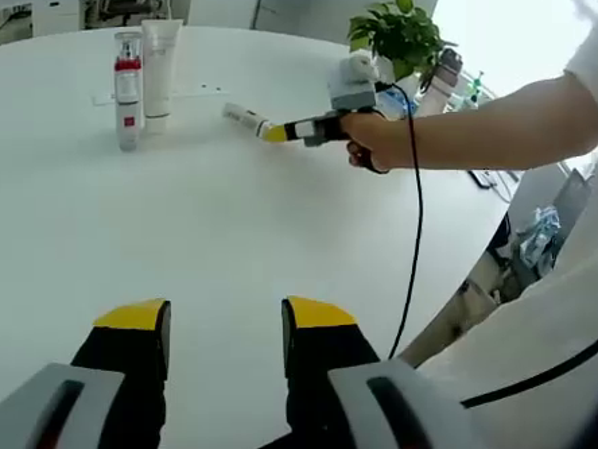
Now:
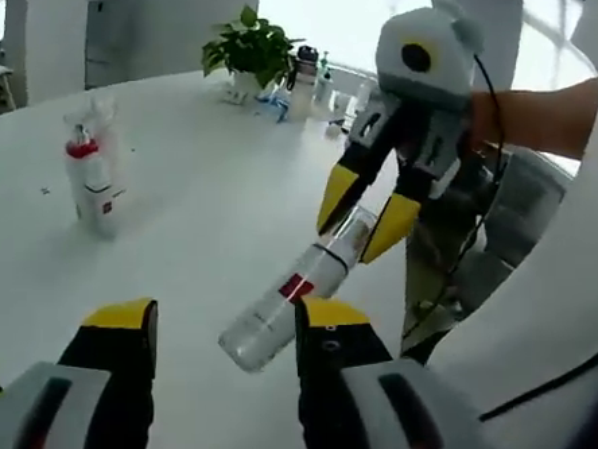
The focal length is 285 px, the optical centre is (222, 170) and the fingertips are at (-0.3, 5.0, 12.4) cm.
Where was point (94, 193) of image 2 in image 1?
[120, 105]
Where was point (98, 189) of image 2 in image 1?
[124, 102]
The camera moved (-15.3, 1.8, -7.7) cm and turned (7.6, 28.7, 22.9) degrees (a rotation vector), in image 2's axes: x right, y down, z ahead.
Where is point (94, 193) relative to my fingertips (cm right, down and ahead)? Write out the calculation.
Match in image 1: (120, 105)
Lens distortion: small
Corrected for the turn = (120, 105) rotated by (-7.6, -28.7, -22.9) degrees = (-111, 224)
Shift in x = -111 - 94 = -205 px
Pixels from centre = -111 - 222 = -333 px
Depth = (focal length × move right - pixels from centre × move ahead) / shift = (285 × (-15.3) - (-333) × (-7.7)) / (-205) = (-4360.5 - 2564.1) / (-205) = -6924.6 / (-205) = 33.8 cm
Right of the camera ≈ -16.3 cm
Down from the camera ≈ 2.9 cm
From the fingertips = (right, down, depth) - fingertips = (-16.3, 2.9, 33.8) - (-0.3, 5.0, 12.4) = (-16.0, -2.1, 21.4) cm
Would closing now pinch that exact spot? no
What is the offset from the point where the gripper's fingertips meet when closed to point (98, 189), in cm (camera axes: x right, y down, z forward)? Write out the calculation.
Match in image 1: (124, 102)
Lens distortion: small
Corrected for the turn = (124, 102) rotated by (-7.6, -28.7, -22.9) degrees = (-105, 218)
Shift in x = -105 - 98 = -203 px
Pixels from centre = -105 - 222 = -327 px
Depth = (focal length × move right - pixels from centre × move ahead) / shift = (285 × (-15.3) - (-327) × (-7.7)) / (-203) = (-4360.5 - 2517.9) / (-203) = -6878.4 / (-203) = 33.9 cm
Right of the camera ≈ -15.8 cm
Down from the camera ≈ 2.4 cm
From the fingertips = (right, down, depth) - fingertips = (-15.8, 2.4, 33.9) - (-0.3, 5.0, 12.4) = (-15.5, -2.6, 21.5) cm
Would closing now pinch that exact spot? no
